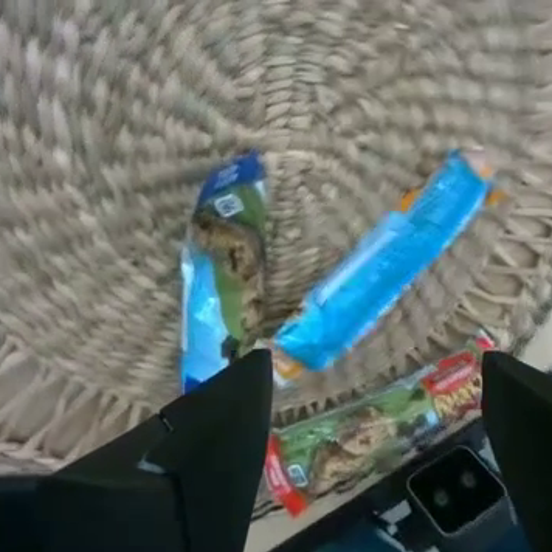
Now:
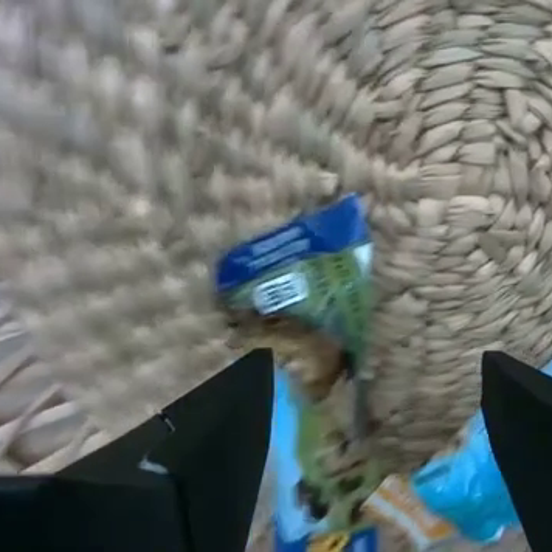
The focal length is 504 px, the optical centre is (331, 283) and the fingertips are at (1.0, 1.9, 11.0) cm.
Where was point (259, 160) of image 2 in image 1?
[155, 123]
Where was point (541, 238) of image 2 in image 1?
[339, 177]
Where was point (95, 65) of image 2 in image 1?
[20, 45]
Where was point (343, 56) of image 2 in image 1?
[214, 56]
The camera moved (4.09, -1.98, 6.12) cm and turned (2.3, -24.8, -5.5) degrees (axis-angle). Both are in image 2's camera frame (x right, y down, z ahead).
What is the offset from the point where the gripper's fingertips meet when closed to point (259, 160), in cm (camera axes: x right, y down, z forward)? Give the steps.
Same point in image 1: (155, 123)
Lens distortion: small
With the camera's turn undone = (155, 123) rotated by (-2.3, 24.8, 5.5) degrees = (395, 147)
Disparity in x = 395 − 259 = 136 px
Pixels from centre = 395 − 331 = 64 px
Depth = (focal length × move right − pixels from centre × move ahead) ÷ disparity = (504 × 4.09 − 64 × 6.12) ÷ 136 = (2061.36 − 391.68) ÷ 136 = 1669.68 ÷ 136 = 12.3 cm
Right of the camera = (x − centre x) × depth ÷ focal length = (259 − 331) × 12.3 ÷ 504 = -1.8 cm
Down from the camera = (y − centre y) × depth ÷ focal length = (160 − 283) × 12.3 ÷ 504 = -3.0 cm
From the fingertips = (right, down, depth) − fingertips = (-1.8, -3.0, 12.3) − (1.0, 1.9, 11.0) = (-2.8, -4.9, 1.3) cm
Would closing now pinch that exact spot? no
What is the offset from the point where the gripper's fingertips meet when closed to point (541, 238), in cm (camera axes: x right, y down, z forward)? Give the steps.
Same point in image 1: (339, 177)
Lens distortion: small
With the camera's turn undone = (339, 177) rotated by (-2.3, 24.8, 5.5) degrees = (583, 200)
Disparity in x = 583 − 541 = 42 px
Pixels from centre = 583 − 331 = 252 px
Depth = (focal length × move right − pixels from centre × move ahead) ÷ disparity = (504 × 4.09 − 252 × 6.12) ÷ 42 = (2061.36 − 1542.24) ÷ 42 = 519.12 ÷ 42 = 12.4 cm
Right of the camera = (x − centre x) × depth ÷ focal length = (541 − 331) × 12.4 ÷ 504 = 5.2 cm
Down from the camera = (y − centre y) × depth ÷ focal length = (238 − 283) × 12.4 ÷ 504 = -1.1 cm
From the fingertips = (right, down, depth) − fingertips = (5.2, -1.1, 12.4) − (1.0, 1.9, 11.0) = (4.2, -3.0, 1.4) cm
Would closing now pinch that exact spot? no
